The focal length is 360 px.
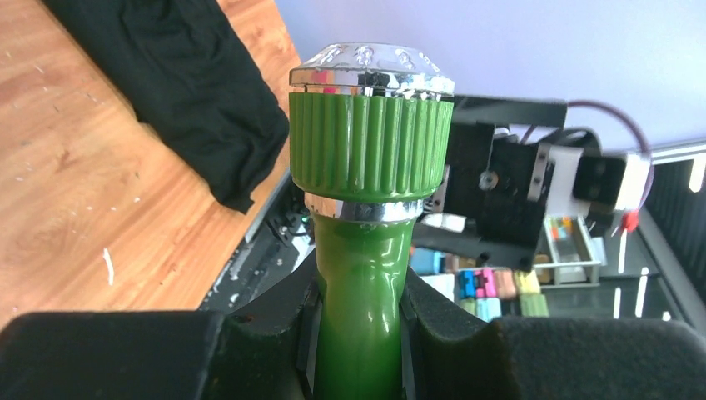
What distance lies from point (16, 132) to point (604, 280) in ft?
16.547

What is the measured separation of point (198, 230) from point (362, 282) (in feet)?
1.317

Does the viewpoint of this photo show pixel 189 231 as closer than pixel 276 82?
Yes

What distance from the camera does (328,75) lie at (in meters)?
0.073

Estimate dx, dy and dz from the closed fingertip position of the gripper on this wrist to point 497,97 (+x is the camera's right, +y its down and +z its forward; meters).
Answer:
(0.105, -0.099, 0.121)

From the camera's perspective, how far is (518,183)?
29.2 cm

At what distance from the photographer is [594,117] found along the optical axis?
0.759 meters

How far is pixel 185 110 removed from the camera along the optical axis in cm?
41.1

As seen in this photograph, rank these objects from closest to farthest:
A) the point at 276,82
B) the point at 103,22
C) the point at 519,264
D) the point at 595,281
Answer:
the point at 519,264 → the point at 103,22 → the point at 276,82 → the point at 595,281

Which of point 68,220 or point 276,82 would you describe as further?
point 276,82

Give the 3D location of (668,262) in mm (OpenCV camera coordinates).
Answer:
(3257, 613, 3733)

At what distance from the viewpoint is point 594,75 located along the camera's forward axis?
70.3 cm

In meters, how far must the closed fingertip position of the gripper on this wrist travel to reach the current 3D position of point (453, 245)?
0.151

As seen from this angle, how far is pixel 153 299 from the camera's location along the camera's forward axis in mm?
367

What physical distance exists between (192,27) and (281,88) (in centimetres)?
23.0

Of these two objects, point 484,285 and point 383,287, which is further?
point 484,285

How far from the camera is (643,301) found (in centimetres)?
379.8

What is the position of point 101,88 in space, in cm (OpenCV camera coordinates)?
(-25.3, -11.3, 34.8)

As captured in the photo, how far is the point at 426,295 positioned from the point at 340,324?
0.023 meters

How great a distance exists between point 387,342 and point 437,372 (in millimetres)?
20

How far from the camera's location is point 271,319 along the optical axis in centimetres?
7.3

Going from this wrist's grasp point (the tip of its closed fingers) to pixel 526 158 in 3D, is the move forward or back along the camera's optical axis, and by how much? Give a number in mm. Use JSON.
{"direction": "forward", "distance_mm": 140}

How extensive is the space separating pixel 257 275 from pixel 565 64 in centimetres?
69.5

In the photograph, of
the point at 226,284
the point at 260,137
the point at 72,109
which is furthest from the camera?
the point at 260,137

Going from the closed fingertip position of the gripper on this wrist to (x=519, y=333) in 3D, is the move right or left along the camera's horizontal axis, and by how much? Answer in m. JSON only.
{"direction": "right", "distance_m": 0.018}

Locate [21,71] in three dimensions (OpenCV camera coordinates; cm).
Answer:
(-27.6, -10.8, 29.1)

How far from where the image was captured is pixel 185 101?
0.413 metres
